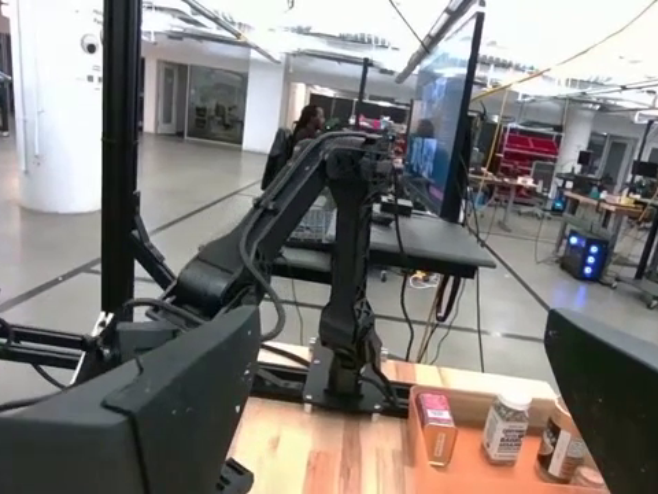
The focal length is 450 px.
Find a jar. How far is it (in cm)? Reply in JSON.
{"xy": [507, 412], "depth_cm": 61.4}
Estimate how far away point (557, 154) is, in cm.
505.7
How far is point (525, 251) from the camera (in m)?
5.197
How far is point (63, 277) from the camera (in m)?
2.905
